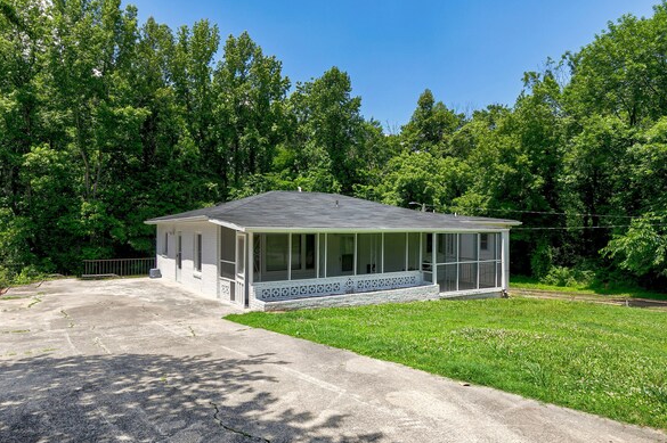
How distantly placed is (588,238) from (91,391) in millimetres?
29274

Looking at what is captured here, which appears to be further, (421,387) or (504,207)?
(504,207)

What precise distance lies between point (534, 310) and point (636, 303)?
1026 centimetres

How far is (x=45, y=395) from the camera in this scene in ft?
16.4

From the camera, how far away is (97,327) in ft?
29.5

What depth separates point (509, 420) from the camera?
14.8ft

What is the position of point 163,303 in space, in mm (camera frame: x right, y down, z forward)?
(-5246, 2526, 12176)

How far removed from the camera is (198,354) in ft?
23.0

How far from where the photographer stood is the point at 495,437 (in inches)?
162

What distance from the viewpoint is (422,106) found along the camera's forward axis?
4403 cm

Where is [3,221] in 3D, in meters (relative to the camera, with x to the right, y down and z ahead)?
(-16.00, -0.01, 18.86)

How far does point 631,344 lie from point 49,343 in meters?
11.6

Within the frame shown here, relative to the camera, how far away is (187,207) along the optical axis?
25.8 m

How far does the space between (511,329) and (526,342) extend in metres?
1.54

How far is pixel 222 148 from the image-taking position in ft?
96.8

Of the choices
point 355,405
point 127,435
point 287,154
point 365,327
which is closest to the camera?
point 127,435

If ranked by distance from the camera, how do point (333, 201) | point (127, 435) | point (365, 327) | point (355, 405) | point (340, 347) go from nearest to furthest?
point (127, 435)
point (355, 405)
point (340, 347)
point (365, 327)
point (333, 201)

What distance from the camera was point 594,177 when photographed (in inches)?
1002

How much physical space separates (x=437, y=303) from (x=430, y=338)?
20.5 feet

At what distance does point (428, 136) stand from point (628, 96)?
2035 cm

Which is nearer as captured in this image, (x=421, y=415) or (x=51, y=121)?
(x=421, y=415)

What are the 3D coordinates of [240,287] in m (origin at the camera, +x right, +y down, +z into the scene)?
(-2.83, 1.99, 12.00)

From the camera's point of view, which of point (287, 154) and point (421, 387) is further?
point (287, 154)
